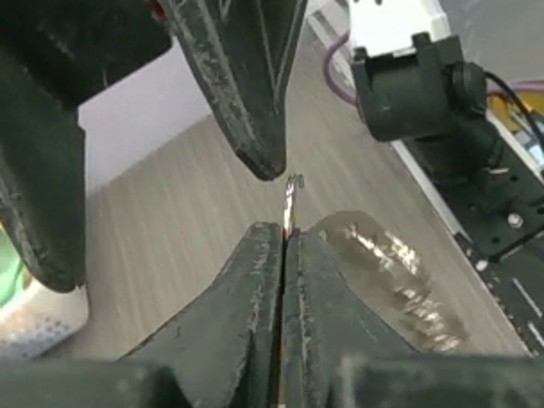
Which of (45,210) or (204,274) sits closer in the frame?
(45,210)

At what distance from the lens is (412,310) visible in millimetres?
596

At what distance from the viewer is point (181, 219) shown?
79.6cm

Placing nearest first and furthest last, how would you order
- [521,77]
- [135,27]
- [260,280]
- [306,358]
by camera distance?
[306,358], [260,280], [135,27], [521,77]

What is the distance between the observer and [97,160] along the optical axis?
894 mm

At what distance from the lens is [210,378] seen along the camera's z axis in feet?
0.260

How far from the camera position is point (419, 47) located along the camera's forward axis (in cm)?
52.5

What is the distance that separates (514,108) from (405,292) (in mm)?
188

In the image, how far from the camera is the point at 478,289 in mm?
581

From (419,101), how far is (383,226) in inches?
5.98

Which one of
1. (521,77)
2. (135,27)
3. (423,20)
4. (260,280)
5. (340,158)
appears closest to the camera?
(260,280)

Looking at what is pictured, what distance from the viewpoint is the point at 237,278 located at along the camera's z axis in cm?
11.6

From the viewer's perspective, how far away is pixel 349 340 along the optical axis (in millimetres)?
91

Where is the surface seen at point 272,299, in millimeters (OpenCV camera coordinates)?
(0, 13, 108)

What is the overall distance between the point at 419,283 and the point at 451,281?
26 millimetres

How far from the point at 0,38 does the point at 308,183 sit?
0.528 m

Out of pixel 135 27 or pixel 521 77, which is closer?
pixel 135 27

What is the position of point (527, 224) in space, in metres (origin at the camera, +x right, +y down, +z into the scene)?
(0.192, 0.015, 0.578)

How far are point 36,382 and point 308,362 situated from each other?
0.053m

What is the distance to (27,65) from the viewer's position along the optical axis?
225mm

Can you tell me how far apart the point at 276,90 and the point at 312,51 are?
0.677 meters

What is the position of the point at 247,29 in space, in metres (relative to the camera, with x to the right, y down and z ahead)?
(-0.006, -0.043, 0.189)

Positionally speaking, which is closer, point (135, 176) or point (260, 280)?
point (260, 280)
